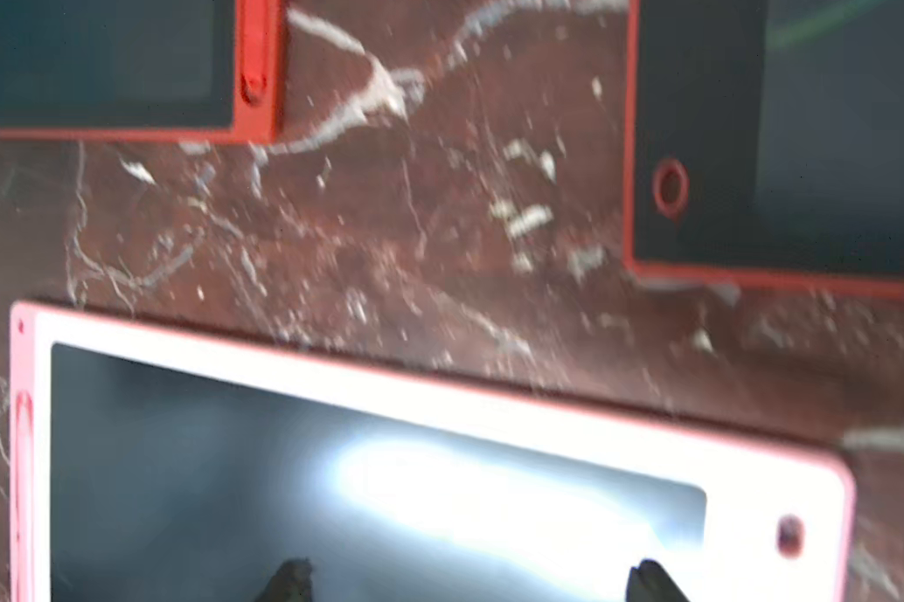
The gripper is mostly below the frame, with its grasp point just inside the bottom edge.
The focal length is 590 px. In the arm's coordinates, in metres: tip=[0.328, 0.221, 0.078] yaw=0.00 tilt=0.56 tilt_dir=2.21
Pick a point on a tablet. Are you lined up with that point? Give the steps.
Tablet: at (471, 508)
Spot straight below the gripper: (554, 457)
Gap right in the image ≈ -0.023 m
Gap up in the image ≈ -0.017 m
Image right, in the arm's axes = (cos(yaw), sin(yaw)) = (cos(0.00), sin(0.00)) = (1.000, 0.000)
Image up, in the arm's axes = (-sin(yaw), cos(yaw)) = (0.000, 1.000)
Move = gap right * image right + gap up * image up = -0.023 * (1.000, 0.000) + (-0.017) * (0.000, 1.000) = (-0.023, -0.017) m
Goal = tip + move = (0.328, 0.221) + (-0.023, -0.017) = (0.305, 0.204) m
Distance to move = sqrt((-0.023)^2 + (-0.017)^2) = 0.029 m
Lined up (within 0.02 m)? 0.029 >= 0.02, so no
